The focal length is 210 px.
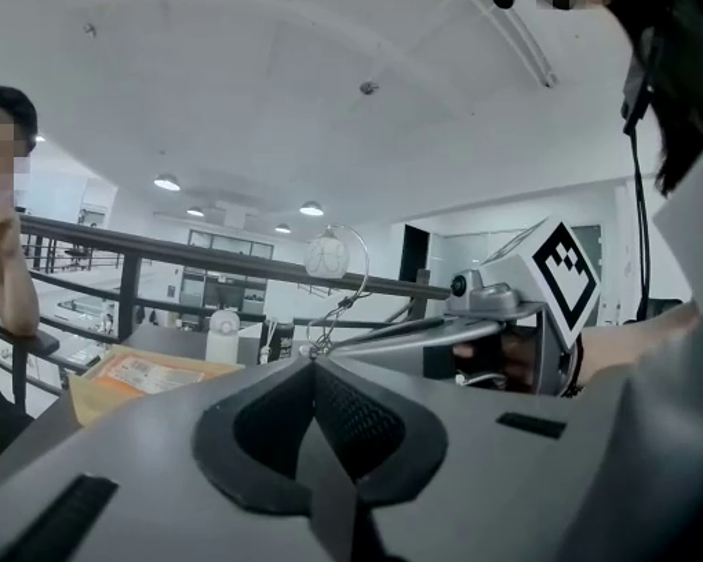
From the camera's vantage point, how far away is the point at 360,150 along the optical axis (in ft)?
11.808

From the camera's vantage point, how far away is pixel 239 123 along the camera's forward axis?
267.2 cm

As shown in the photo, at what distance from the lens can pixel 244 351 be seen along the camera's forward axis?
55.1 cm

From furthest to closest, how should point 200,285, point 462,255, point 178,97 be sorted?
point 200,285, point 462,255, point 178,97

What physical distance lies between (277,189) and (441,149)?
12.687 ft

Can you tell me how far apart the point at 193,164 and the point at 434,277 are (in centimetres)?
651.7

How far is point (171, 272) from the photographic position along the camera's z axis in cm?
512.9

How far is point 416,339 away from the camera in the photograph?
120mm

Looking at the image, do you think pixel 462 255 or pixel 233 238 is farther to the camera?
pixel 233 238

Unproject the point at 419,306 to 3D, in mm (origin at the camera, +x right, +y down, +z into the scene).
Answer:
(409, 155, 1248)

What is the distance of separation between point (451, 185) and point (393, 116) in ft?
4.856

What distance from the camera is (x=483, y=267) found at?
0.154m

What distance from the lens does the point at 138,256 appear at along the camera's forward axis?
1.614 ft

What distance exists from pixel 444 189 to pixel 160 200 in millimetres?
7130

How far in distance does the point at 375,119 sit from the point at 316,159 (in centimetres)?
148.7

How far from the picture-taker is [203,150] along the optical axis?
3.126 metres

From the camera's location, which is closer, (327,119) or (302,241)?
(327,119)

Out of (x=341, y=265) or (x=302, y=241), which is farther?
(x=302, y=241)

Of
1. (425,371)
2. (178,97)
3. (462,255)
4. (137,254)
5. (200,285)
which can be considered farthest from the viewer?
(200,285)

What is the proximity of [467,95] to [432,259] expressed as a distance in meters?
3.622

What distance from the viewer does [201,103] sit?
6.898 ft

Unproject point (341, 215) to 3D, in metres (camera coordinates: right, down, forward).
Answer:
(-0.258, -1.808, 5.556)

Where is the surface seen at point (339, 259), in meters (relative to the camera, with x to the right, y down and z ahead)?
(-0.031, -0.057, 0.560)
